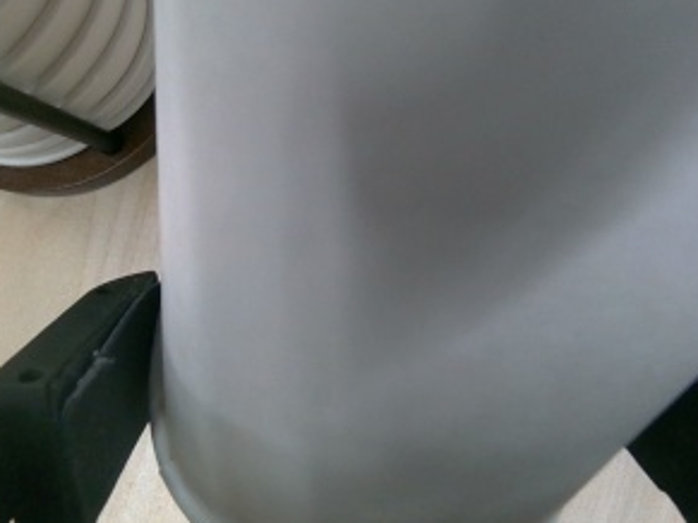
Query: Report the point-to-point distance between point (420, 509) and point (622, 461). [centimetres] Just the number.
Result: 14.4
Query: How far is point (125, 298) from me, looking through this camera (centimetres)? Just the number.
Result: 7.5
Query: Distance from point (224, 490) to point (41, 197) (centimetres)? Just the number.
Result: 14.8
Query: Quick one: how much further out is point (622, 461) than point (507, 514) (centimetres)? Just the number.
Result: 10.8
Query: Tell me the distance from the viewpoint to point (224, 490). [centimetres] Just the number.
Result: 6.8
